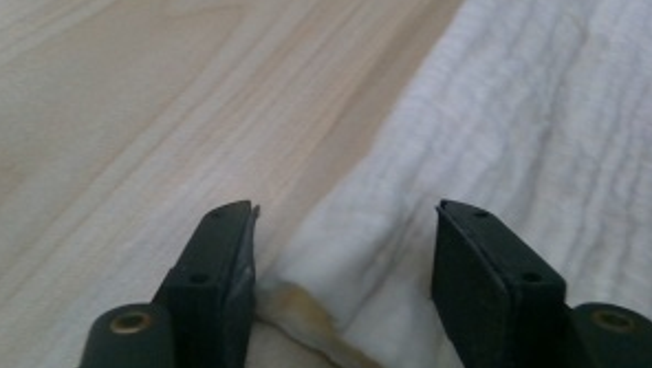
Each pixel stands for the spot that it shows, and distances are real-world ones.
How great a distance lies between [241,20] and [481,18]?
0.277 feet

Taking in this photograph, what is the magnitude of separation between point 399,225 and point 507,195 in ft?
0.128

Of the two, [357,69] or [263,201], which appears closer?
[263,201]

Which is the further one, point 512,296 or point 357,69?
point 357,69

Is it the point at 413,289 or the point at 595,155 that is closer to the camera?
the point at 413,289

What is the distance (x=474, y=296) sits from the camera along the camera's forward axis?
80 mm

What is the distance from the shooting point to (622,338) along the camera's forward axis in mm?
64

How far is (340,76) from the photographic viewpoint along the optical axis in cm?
14.8

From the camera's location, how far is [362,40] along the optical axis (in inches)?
6.24

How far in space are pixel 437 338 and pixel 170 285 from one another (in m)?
0.053

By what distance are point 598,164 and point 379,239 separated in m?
0.094

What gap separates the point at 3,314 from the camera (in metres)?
0.092

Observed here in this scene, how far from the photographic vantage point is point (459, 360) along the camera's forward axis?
3.62 inches

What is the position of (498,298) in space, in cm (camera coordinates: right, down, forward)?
(2.6, 1.7, 7.2)

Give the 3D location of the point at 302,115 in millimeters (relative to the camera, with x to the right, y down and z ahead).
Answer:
(-7, -19, 137)

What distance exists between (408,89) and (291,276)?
0.083m

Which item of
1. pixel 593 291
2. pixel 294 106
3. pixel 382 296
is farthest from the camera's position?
pixel 294 106

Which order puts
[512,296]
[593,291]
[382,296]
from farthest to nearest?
[593,291], [382,296], [512,296]

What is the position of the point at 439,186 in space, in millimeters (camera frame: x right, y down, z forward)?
(28, 1, 119)

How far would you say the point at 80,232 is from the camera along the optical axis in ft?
0.342

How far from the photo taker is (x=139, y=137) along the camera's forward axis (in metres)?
0.120

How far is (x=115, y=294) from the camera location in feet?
0.327

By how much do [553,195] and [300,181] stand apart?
0.232 ft
